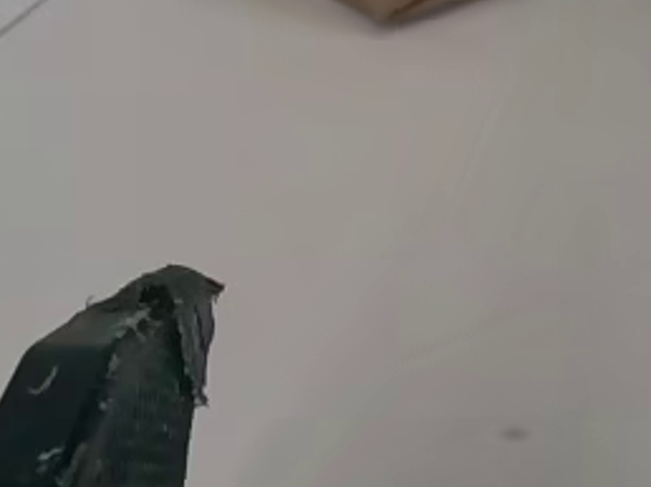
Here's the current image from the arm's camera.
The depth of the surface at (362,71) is 32.4 cm.
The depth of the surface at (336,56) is 33.1 cm.
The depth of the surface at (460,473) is 21.8 cm.
